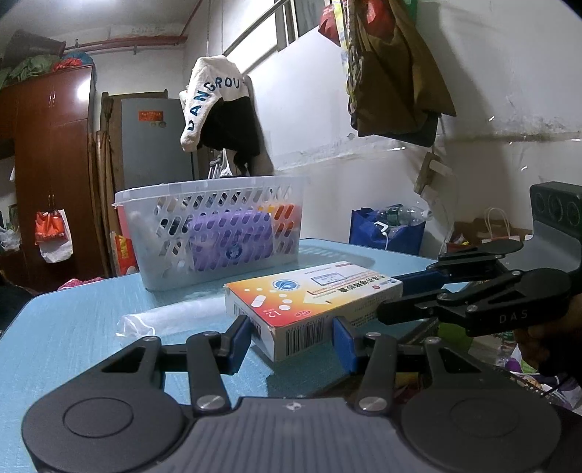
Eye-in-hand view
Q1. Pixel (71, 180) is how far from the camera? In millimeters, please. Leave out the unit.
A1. 1738

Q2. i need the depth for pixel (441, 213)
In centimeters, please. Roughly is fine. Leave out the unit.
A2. 74

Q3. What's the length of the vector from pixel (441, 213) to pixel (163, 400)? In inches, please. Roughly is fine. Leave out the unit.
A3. 33

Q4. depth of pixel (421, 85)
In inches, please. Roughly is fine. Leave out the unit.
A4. 22

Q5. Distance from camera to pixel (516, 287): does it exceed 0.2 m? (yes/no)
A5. no

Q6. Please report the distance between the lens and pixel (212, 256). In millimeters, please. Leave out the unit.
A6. 339

